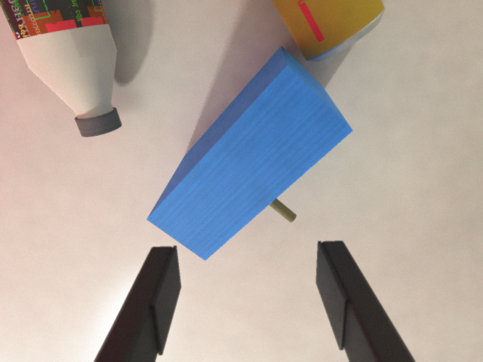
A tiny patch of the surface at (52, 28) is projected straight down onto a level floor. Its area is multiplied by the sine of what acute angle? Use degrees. 69°
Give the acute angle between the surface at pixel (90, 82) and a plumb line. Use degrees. 43°
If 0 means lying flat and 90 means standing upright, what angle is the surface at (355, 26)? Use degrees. 9°
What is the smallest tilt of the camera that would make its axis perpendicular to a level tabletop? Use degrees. 28°
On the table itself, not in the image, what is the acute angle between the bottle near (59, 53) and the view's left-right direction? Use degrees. 80°
